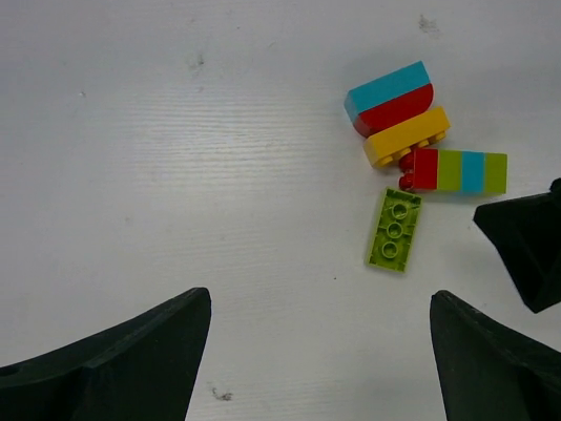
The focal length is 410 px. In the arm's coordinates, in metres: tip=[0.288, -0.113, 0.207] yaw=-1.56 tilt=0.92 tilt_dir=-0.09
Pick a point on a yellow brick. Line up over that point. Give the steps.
Yellow brick: pixel (389, 145)
Going straight down, the gripper lands at: (296, 278)
Gap right in the picture ≈ 0.069 m
Gap up in the picture ≈ 0.103 m
Picture right, in the arm's axes = (cos(yaw), sin(yaw)) = (cos(-1.56), sin(-1.56)) = (0.011, -1.000)
Picture up, in the arm's axes = (-sin(yaw), cos(yaw)) = (1.000, 0.011)
Move = gap right × picture right + gap up × picture up = 0.069 × (0.011, -1.000) + 0.103 × (1.000, 0.011) = (0.104, -0.068) m
New position = tip + move = (0.288, -0.113) + (0.104, -0.068) = (0.392, -0.181) m
Distance to move = √(0.104² + (-0.068)²) = 0.124 m
Lined up before moving (within 0.02 m)? 0.124 ≥ 0.02, so no
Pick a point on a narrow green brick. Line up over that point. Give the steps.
Narrow green brick: pixel (400, 207)
Going straight down, the gripper lands at: (296, 278)
Gap right in the picture ≈ 0.084 m
Gap up in the picture ≈ 0.058 m
Picture right, in the arm's axes = (cos(yaw), sin(yaw)) = (cos(-1.56), sin(-1.56)) = (0.011, -1.000)
Picture up, in the arm's axes = (-sin(yaw), cos(yaw)) = (1.000, 0.011)
Move = gap right × picture right + gap up × picture up = 0.084 × (0.011, -1.000) + 0.058 × (1.000, 0.011) = (0.059, -0.083) m
New position = tip + move = (0.288, -0.113) + (0.059, -0.083) = (0.347, -0.196) m
Distance to move = √(0.059² + (-0.083)²) = 0.102 m
Lined up before moving (within 0.02 m)? 0.102 ≥ 0.02, so no
